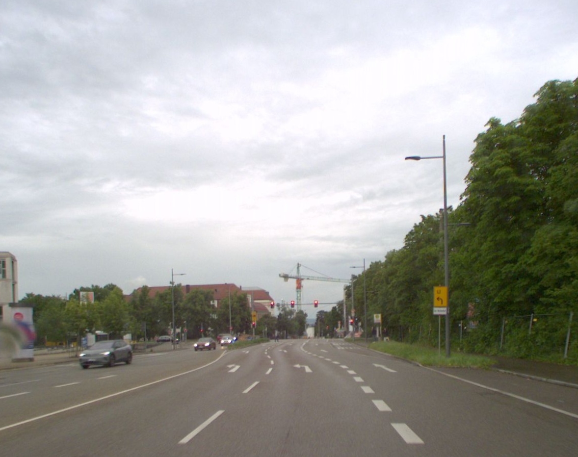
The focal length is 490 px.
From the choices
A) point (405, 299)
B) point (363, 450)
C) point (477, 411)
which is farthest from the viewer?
point (405, 299)

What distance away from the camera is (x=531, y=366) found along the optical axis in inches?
723

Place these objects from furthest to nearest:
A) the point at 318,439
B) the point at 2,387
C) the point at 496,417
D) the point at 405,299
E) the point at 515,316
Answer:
1. the point at 405,299
2. the point at 515,316
3. the point at 2,387
4. the point at 496,417
5. the point at 318,439

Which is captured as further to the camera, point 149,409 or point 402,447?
point 149,409

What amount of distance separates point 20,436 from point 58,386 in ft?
31.4

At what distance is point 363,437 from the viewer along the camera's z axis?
693 cm

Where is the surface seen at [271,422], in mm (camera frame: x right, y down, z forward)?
(-309, 3369, 8260)

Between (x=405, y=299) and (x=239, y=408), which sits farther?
(x=405, y=299)

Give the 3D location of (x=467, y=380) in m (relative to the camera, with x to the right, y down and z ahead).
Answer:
(6.07, 5.10, 16.32)

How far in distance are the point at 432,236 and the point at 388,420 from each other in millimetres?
43902

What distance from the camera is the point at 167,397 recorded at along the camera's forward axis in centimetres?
1145

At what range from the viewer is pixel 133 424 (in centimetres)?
794

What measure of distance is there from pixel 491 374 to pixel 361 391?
21.9ft

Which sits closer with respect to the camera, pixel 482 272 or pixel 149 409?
pixel 149 409

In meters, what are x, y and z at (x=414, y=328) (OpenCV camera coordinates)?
(12.56, 9.95, 48.90)

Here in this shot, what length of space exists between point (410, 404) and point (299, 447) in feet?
15.5

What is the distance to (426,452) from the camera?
5.99 meters

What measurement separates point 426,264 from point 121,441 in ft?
144

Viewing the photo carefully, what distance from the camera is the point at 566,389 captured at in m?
12.1

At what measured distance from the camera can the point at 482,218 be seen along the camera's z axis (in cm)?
2577

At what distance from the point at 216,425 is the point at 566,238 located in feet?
58.2

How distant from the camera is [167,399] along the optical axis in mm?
11084

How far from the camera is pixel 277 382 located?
1537 centimetres
